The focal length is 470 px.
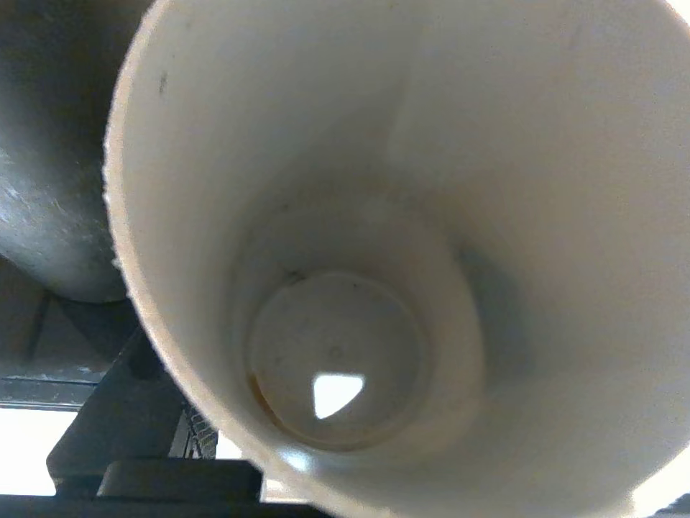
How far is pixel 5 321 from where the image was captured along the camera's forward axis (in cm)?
14.8

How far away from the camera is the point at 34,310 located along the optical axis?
151 millimetres

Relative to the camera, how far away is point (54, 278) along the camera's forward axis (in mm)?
134

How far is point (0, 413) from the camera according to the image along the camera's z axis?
0.137 meters

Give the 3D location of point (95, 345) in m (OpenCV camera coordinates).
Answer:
(-0.082, 0.028, 0.149)

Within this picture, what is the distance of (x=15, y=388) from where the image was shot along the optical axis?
14.0 cm

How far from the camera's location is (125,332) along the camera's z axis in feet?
0.499

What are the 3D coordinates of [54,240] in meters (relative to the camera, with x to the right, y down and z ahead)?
(-0.072, -0.005, 0.112)

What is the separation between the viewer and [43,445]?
0.137 meters

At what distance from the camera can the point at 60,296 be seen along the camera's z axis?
154mm

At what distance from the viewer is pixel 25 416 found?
13.7cm
